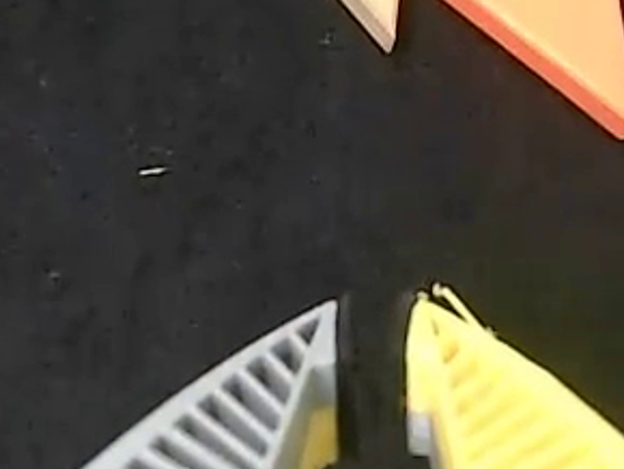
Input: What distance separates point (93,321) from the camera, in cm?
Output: 17.0 centimetres
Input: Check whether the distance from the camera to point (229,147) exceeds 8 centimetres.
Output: yep
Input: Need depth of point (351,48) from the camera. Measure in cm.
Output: 18.5 centimetres
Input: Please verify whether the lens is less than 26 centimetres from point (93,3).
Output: yep
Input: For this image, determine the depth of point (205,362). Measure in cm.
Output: 16.8 centimetres
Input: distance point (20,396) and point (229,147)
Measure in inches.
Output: 2.1 inches
